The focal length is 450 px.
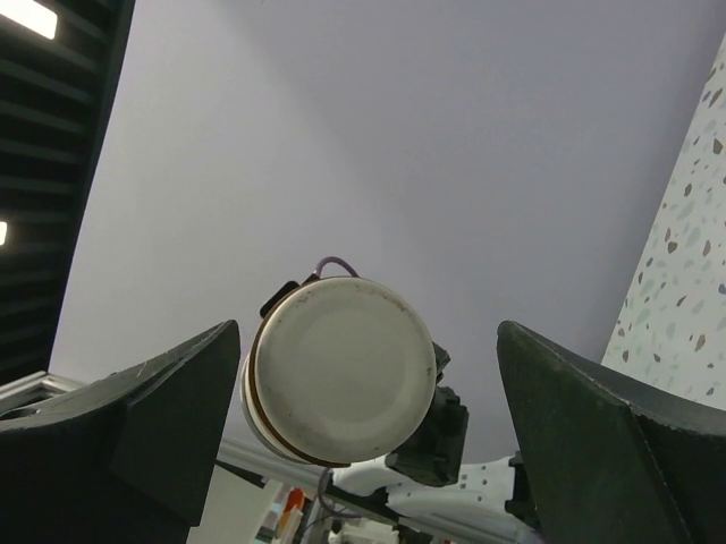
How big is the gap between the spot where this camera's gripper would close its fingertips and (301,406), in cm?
4.2

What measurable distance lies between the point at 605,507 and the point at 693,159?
698 millimetres

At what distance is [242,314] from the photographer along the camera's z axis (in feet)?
2.563

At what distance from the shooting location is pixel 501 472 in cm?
48.5

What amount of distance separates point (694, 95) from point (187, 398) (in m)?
0.826

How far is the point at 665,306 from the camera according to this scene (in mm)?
573

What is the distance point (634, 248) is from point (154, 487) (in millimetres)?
774

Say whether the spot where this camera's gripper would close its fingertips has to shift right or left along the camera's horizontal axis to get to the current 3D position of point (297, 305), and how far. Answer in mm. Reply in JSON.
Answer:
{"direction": "left", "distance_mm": 27}

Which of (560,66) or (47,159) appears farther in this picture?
(47,159)

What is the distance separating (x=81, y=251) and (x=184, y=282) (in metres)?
0.203

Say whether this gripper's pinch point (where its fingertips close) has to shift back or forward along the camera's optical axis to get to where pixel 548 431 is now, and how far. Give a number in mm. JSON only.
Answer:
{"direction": "back", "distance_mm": 44}

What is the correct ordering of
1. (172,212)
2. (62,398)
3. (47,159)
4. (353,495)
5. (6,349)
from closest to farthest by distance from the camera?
(62,398), (353,495), (172,212), (47,159), (6,349)

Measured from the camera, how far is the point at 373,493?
58.8 centimetres

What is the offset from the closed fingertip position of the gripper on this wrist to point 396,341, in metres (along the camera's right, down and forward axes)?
(0.011, 0.007, 0.028)

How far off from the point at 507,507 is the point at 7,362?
2.582m

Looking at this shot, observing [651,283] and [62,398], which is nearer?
[62,398]

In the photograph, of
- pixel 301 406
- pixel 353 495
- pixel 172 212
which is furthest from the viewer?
pixel 172 212

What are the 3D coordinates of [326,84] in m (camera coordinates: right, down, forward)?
(-0.075, -0.317, 0.725)

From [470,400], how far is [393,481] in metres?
0.255

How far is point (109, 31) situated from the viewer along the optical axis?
206.3cm

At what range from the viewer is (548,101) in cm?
69.6

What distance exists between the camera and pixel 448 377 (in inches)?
29.91

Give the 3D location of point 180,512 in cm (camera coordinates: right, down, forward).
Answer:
(-4.5, 5.6, 10.5)

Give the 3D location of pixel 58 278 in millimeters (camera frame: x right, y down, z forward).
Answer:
(-1598, -3, 2248)

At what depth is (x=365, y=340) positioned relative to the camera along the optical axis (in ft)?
0.574

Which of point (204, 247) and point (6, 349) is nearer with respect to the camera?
point (204, 247)

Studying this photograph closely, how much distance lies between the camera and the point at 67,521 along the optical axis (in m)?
0.070
